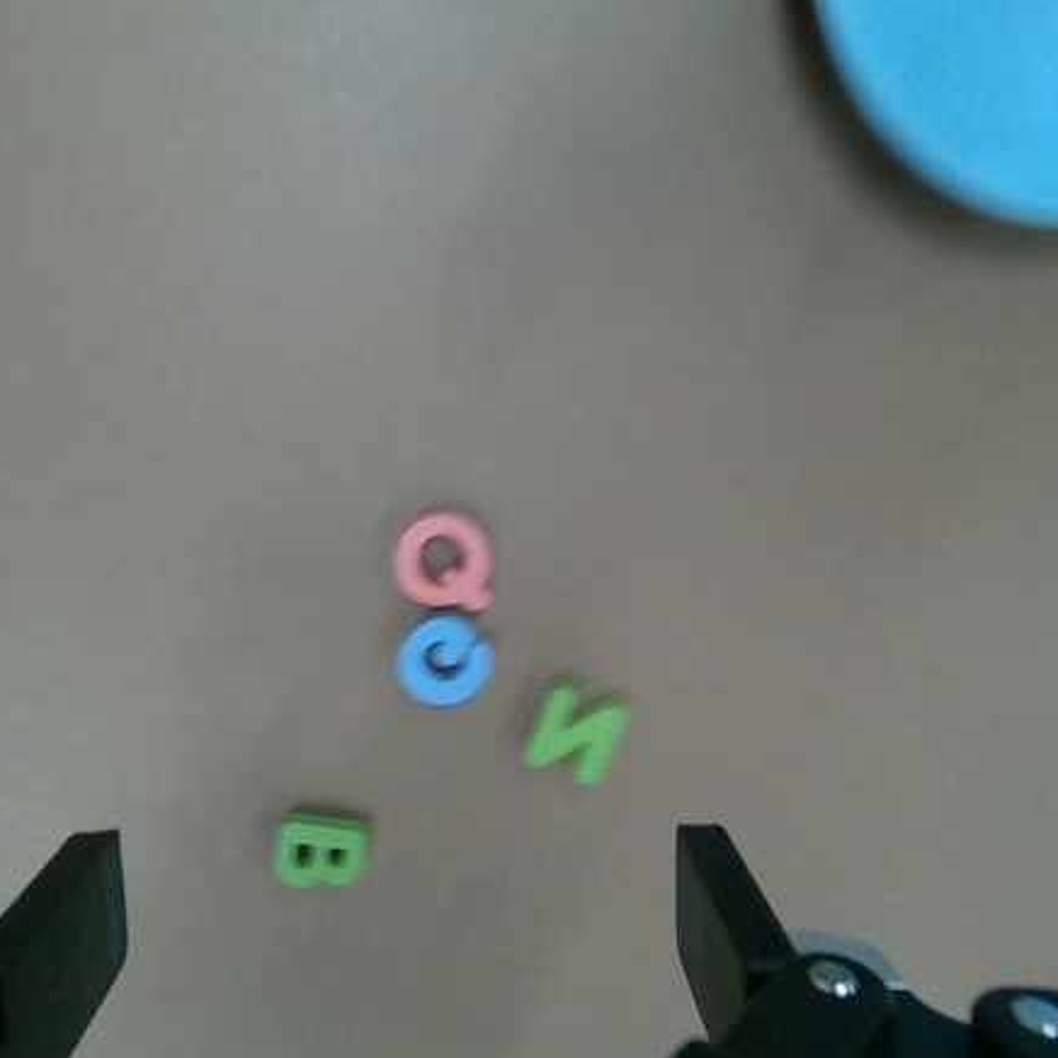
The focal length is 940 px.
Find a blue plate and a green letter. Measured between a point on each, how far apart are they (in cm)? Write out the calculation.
Blue plate: at (1042, 61), depth: about 32.8 cm
Green letter: at (561, 731), depth: about 33.9 cm
Difference in the image plane: about 29.2 cm
Depth difference = 33.9 - 32.8 = 1.1 cm
Straight-line distance = sqrt(difference in the image plane^2 + depth difference^2) = sqrt(29.2^2 + 1.1^2) = 29.2 cm
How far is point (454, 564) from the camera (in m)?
0.34
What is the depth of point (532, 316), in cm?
32.7
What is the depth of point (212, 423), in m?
0.32
